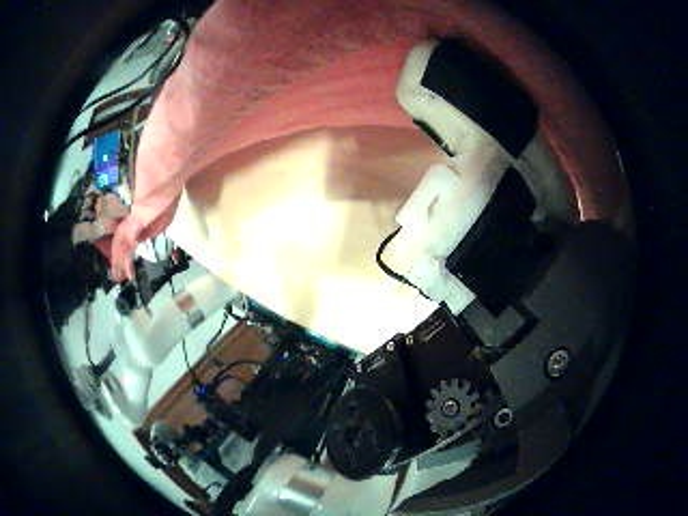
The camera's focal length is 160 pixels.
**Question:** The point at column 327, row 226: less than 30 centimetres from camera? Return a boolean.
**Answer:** true

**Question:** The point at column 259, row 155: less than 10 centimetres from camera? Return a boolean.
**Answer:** false

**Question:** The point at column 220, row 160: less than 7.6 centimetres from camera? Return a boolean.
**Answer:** false

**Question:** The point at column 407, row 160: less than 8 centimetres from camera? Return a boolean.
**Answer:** false

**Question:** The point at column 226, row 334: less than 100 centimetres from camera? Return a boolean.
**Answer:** false

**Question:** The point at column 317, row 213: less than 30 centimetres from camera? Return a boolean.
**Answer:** true

